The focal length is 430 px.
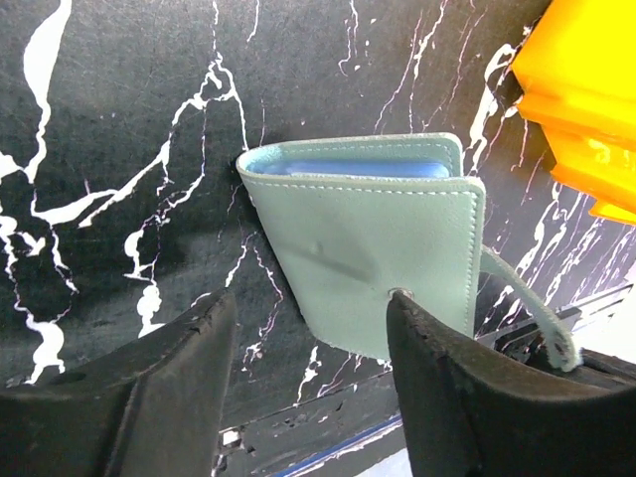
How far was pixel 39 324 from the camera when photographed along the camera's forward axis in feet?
0.445

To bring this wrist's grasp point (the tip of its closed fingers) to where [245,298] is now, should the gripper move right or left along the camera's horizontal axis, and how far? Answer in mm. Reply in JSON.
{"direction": "left", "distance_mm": 28}

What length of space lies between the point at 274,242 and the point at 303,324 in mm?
64

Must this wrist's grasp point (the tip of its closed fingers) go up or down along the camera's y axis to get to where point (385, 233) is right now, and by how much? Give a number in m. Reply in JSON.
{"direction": "up", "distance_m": 0.021}

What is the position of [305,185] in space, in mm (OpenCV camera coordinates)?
(-4, -17, 136)

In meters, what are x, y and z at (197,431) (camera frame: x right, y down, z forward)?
(-0.028, 0.045, 0.099)

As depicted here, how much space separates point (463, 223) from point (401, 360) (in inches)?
1.66

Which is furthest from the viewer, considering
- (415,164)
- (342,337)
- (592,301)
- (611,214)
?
(592,301)

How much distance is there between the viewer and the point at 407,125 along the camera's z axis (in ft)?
0.636

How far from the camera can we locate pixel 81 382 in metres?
0.067

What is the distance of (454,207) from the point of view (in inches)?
4.66

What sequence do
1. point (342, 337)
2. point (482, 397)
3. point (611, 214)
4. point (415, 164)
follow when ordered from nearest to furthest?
point (482, 397), point (415, 164), point (342, 337), point (611, 214)

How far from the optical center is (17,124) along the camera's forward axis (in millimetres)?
107

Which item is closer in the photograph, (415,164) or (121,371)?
(121,371)

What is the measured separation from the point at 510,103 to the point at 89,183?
21.1 cm

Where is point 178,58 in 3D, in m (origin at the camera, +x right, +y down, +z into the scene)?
(-0.040, -0.052, 0.123)

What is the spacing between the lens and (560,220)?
0.362m

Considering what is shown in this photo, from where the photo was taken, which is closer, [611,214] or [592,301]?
[611,214]

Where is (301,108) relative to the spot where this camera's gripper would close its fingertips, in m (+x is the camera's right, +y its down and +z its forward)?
(-0.003, -0.066, 0.007)

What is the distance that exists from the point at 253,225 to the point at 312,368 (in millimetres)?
111

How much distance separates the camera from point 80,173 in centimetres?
12.2

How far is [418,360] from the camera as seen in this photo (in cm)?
10.1

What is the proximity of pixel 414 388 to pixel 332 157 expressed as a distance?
0.285 ft

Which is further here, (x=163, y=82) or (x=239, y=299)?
(x=239, y=299)

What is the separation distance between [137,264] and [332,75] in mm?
96

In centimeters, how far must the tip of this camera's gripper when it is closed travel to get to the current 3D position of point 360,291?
2.5

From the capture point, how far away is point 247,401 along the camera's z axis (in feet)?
0.729
